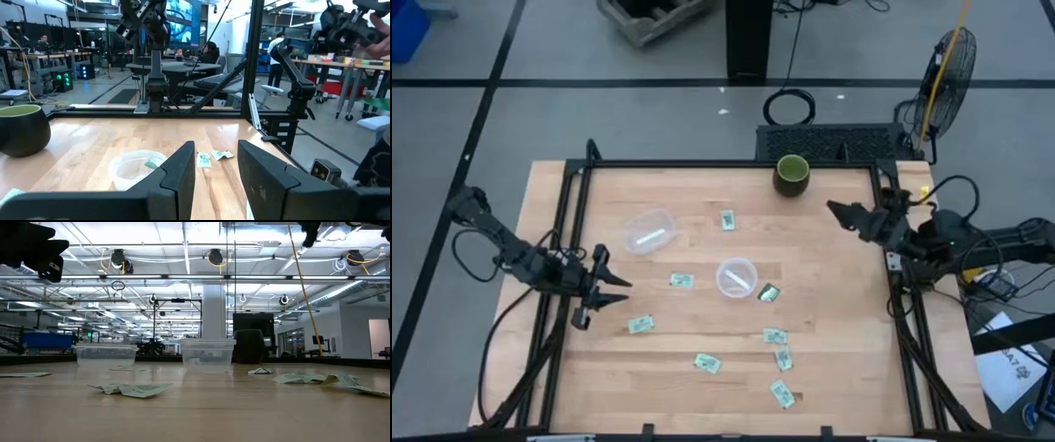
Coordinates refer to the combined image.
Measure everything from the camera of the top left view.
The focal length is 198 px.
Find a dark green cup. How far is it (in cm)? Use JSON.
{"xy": [22, 129], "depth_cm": 42.5}
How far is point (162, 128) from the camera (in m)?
0.660
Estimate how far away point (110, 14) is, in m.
4.856
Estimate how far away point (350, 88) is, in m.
3.724
